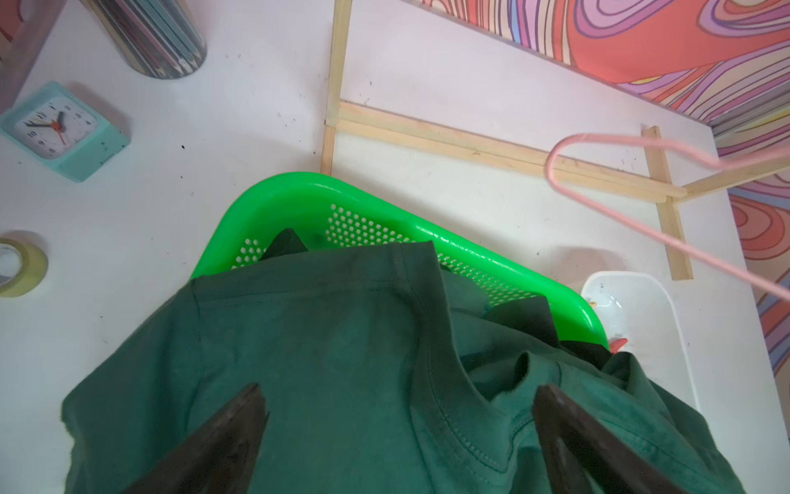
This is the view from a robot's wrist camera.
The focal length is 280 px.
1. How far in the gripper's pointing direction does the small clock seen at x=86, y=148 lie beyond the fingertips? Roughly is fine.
20 centimetres
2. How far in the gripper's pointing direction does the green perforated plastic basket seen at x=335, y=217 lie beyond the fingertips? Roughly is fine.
18 centimetres
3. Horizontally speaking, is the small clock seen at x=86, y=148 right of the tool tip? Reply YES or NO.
NO
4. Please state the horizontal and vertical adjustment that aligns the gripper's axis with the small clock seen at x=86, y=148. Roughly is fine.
left by 28 centimetres, then up by 5 centimetres
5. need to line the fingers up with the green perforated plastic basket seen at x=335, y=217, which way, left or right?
left
